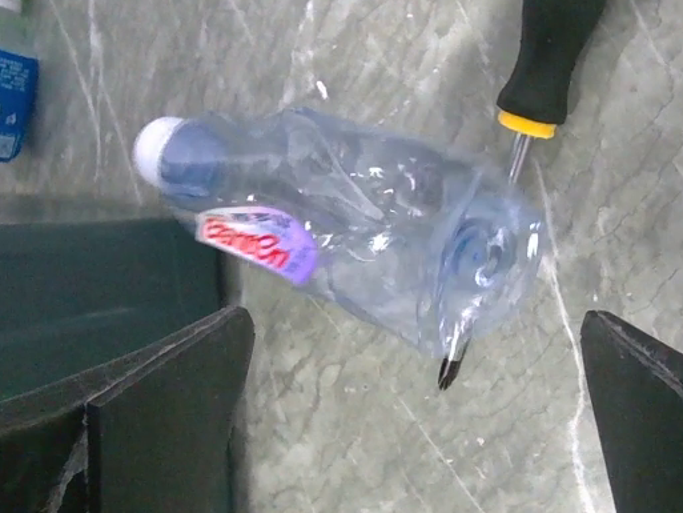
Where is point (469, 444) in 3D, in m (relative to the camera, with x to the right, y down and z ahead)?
(0.048, 0.070, 0.212)

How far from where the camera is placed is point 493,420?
20.3 cm

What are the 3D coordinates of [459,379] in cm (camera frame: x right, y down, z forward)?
(4.4, 4.6, 21.1)

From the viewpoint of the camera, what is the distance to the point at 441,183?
0.190 m

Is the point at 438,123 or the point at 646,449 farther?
the point at 438,123

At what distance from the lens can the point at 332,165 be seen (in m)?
0.213

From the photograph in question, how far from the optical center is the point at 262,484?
0.304 meters

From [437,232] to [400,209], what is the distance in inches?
0.64

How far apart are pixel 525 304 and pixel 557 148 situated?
0.173 feet

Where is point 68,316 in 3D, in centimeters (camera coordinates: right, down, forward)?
(-10.0, 2.2, 23.6)

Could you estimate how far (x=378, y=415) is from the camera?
0.242m

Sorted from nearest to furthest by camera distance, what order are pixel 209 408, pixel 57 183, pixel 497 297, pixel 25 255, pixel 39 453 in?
pixel 39 453, pixel 209 408, pixel 497 297, pixel 25 255, pixel 57 183

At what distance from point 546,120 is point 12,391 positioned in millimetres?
201

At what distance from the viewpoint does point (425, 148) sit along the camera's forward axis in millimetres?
203

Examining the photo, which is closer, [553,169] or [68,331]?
[553,169]

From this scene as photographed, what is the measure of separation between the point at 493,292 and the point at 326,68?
4.53 inches

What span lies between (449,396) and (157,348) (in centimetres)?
12.9

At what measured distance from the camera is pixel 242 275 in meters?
0.292

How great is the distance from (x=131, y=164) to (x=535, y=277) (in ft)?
0.825

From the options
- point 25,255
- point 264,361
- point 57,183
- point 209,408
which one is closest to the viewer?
point 209,408

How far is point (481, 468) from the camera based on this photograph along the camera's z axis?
21.0cm

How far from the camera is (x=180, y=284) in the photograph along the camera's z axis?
0.273m
